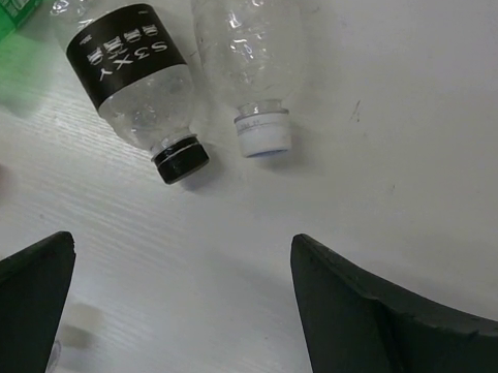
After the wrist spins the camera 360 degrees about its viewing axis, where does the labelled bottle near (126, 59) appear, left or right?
left
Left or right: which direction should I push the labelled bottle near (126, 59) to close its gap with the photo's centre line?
right
